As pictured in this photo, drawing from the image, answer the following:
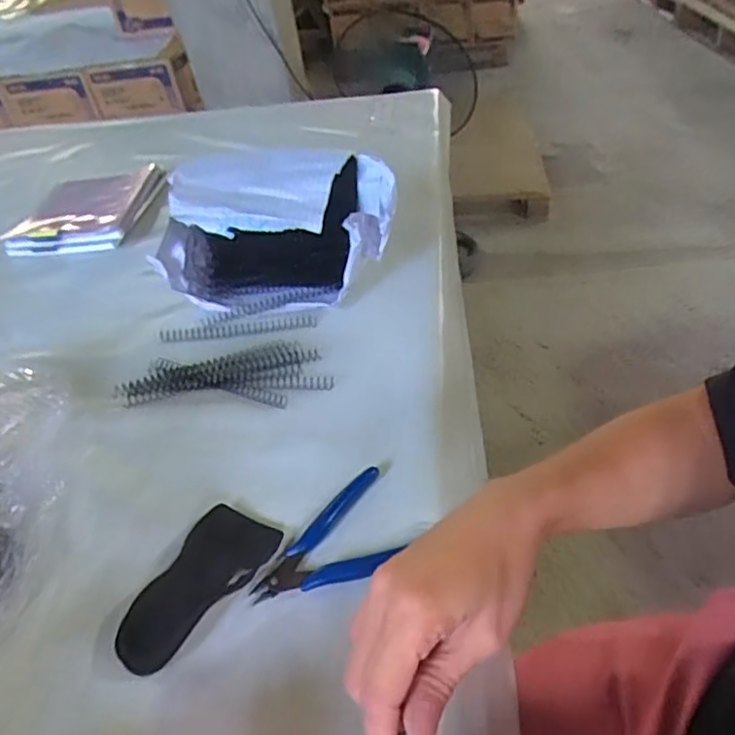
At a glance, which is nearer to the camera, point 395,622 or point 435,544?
point 395,622

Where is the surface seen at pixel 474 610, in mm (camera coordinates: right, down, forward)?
(47, 107, 267)

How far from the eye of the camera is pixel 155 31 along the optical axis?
1880 mm

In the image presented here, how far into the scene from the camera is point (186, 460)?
504mm

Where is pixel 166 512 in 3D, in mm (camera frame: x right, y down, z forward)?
(-153, 111, 472)

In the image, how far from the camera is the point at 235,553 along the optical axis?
42.3 centimetres

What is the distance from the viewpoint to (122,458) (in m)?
0.49

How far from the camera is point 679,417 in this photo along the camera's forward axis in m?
0.37

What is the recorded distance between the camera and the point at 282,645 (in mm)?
378

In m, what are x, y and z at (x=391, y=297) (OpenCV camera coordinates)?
(0.024, -0.071, 0.619)

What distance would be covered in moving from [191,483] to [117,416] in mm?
110

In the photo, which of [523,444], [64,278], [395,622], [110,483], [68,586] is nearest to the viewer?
[395,622]

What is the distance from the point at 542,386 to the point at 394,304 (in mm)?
1131

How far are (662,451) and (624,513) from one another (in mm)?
42

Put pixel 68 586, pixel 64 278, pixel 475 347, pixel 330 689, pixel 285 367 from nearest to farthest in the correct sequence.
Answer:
pixel 330 689, pixel 68 586, pixel 285 367, pixel 64 278, pixel 475 347

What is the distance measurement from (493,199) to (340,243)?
1684mm

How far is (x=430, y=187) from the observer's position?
86.3 cm

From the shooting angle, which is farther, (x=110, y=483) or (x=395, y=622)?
(x=110, y=483)

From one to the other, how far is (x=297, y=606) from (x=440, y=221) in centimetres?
58.6

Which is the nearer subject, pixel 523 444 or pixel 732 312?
pixel 523 444

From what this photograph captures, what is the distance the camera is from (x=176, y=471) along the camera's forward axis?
496mm

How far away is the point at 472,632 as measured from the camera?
266 mm

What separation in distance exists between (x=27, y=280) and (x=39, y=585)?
0.48 meters
